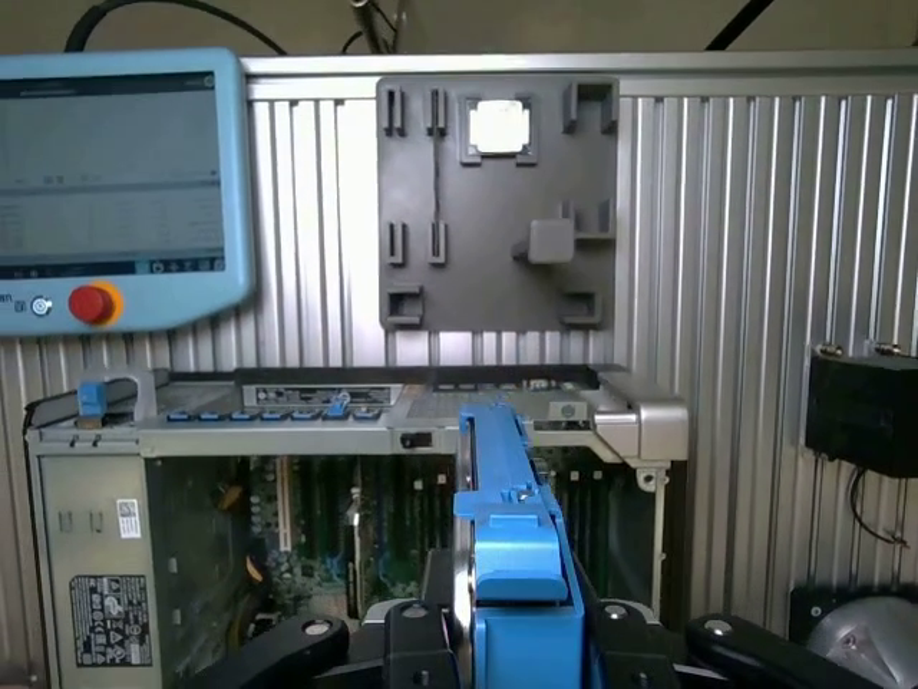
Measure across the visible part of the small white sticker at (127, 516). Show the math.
True size ~ 2.7 cm
Edge pixels: (126, 498), (130, 538)
Apparent size = sqrt((130 - 126)**2 + (538 - 498)**2) = 40 px
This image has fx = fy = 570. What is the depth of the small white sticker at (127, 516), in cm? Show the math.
Distance from the camera = focal length * true size / apparent size = 570 * 2.7 / 40 = 38.5 cm
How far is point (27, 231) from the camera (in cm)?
46.7
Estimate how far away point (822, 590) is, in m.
0.535
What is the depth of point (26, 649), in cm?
55.7
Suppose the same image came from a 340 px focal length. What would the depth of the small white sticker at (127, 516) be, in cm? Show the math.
Distance from the camera = focal length * true size / apparent size = 340 * 2.7 / 40 = 23.0 cm
